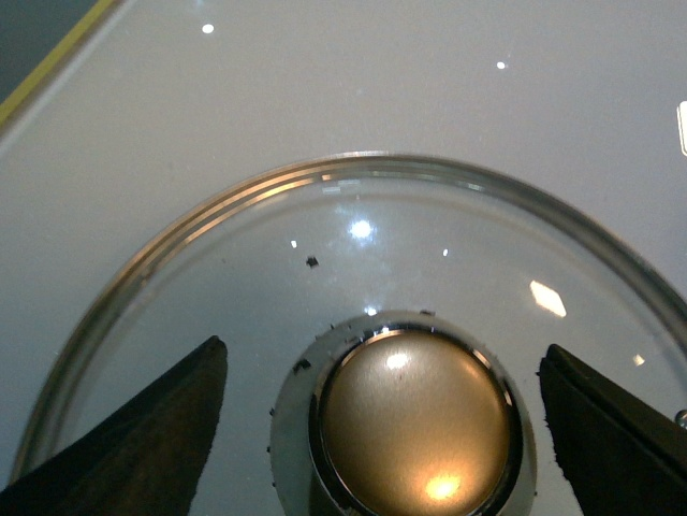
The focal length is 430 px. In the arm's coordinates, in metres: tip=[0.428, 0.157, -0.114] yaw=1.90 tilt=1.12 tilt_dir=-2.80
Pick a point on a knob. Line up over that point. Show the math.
Knob: at (418, 425)
Spot straight below the gripper: (380, 354)
Gap right in the image ≈ 0.007 m
Gap up in the image ≈ -0.018 m
Image right, in the arm's axes = (cos(yaw), sin(yaw)) = (cos(1.90), sin(1.90)) = (-0.323, 0.946)
Image up, in the arm's axes = (-sin(yaw), cos(yaw)) = (-0.946, -0.323)
Move = gap right · image right + gap up · image up = 0.007 · (-0.323, 0.946) + (-0.018) · (-0.946, -0.323) = (0.015, 0.012) m
Goal = tip + move = (0.428, 0.157) + (0.015, 0.012) = (0.443, 0.169) m
Distance to move = √(0.015² + 0.012²) = 0.019 m
Lined up to begin with (within 0.02 m)? 0.019 < 0.02, so yes
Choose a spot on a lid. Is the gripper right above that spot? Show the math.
Lid: at (216, 280)
Spot straight below the gripper: (380, 354)
Gap right in the image ≈ -0.060 m
Gap up in the image ≈ 0.052 m
Image right, in the arm's axes = (cos(yaw), sin(yaw)) = (cos(1.90), sin(1.90)) = (-0.323, 0.946)
Image up, in the arm's axes = (-sin(yaw), cos(yaw)) = (-0.946, -0.323)
Move = gap right · image right + gap up · image up = -0.060 · (-0.323, 0.946) + 0.052 · (-0.946, -0.323) = (-0.030, -0.074) m
Goal = tip + move = (0.428, 0.157) + (-0.030, -0.074) = (0.398, 0.083) m
Distance to move = √((-0.030)² + (-0.074)²) = 0.080 m
Lined up (within 0.02 m)? 0.080 ≥ 0.02, so no
